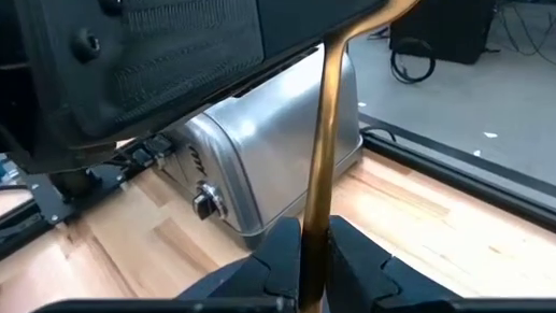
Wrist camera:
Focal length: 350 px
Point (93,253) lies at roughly 479 mm from the camera.
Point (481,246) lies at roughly 408 mm from the camera.
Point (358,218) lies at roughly 464 mm from the camera.
